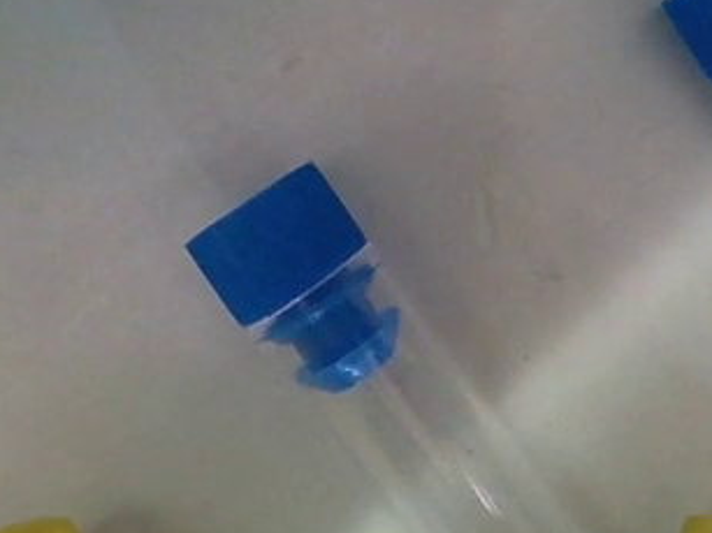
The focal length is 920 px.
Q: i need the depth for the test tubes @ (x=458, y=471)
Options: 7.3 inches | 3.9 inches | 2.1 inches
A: 3.9 inches
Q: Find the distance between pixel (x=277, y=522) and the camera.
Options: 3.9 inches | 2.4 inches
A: 3.9 inches
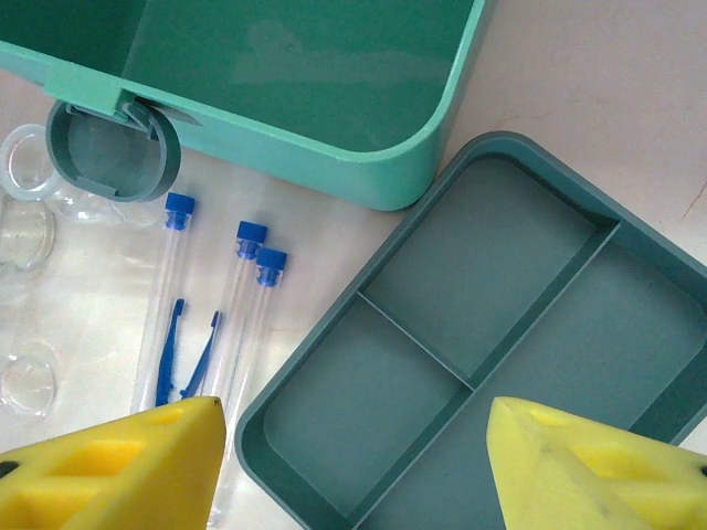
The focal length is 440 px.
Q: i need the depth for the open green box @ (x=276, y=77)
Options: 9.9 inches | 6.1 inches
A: 9.9 inches
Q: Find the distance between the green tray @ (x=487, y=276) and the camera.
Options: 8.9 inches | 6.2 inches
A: 8.9 inches
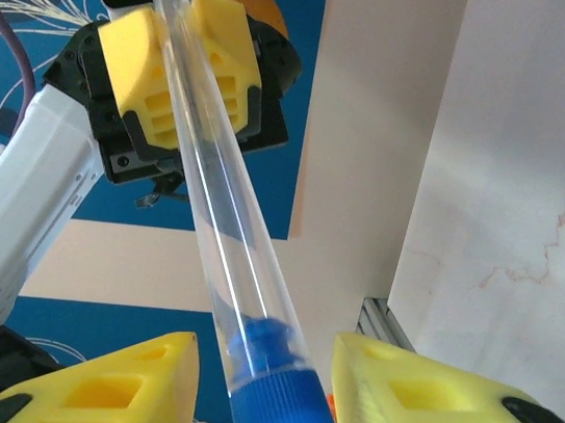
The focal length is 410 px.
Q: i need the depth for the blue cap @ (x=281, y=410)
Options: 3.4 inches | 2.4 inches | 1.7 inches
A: 2.4 inches
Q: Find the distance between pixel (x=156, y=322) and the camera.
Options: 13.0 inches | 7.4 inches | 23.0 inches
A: 23.0 inches
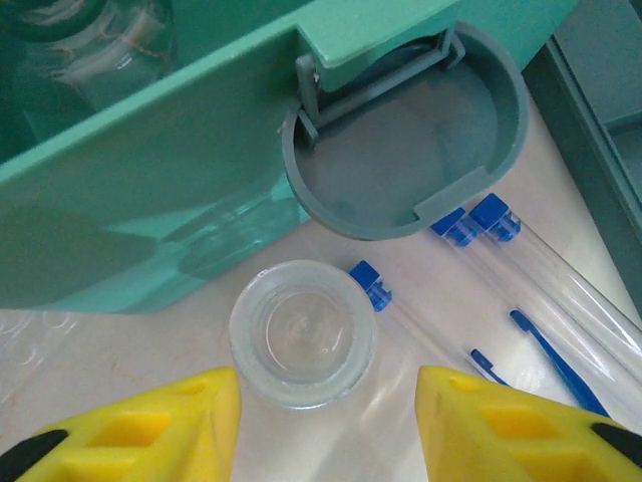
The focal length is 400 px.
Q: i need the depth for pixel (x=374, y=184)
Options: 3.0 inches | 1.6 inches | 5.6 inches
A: 3.0 inches
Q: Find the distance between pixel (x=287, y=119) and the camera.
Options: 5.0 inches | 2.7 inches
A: 2.7 inches
